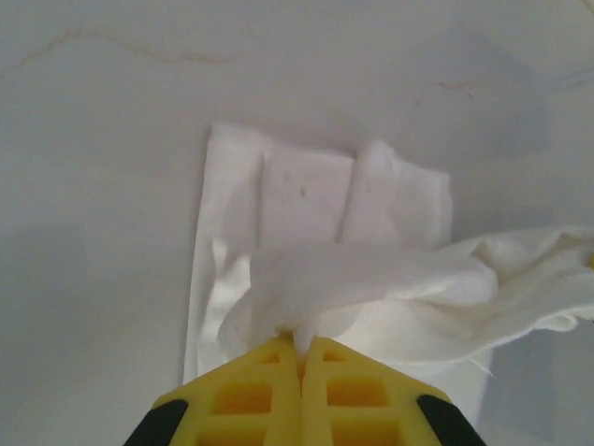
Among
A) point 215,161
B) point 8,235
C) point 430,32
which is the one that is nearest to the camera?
point 8,235

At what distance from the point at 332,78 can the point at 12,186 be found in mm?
174

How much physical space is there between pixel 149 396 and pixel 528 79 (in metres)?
0.441

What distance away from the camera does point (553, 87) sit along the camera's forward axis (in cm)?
41.6

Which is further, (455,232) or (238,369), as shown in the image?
(455,232)

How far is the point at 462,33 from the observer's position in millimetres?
314

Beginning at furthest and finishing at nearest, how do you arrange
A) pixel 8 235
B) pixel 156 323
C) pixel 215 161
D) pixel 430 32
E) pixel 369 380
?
1. pixel 430 32
2. pixel 215 161
3. pixel 156 323
4. pixel 8 235
5. pixel 369 380

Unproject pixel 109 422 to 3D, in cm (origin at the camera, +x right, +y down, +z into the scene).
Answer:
(-7.6, 8.1, 14.7)

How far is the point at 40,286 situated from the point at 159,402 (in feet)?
0.341

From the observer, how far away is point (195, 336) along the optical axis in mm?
169

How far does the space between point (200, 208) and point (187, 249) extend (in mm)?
20

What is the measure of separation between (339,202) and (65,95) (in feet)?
0.479

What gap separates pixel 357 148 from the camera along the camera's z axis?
23.5cm

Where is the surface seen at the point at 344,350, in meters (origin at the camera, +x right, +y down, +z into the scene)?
(0.011, 0.029, 0.084)

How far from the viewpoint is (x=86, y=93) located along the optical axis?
0.493ft

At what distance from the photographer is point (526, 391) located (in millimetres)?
338

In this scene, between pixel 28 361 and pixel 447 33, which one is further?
pixel 447 33

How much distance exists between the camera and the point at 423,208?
0.262 metres

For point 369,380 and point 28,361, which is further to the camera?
point 28,361

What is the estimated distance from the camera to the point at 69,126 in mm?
146

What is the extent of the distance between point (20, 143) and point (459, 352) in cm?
20.8

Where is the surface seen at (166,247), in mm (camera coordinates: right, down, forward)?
(-59, 11, 164)

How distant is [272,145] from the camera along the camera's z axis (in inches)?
7.83
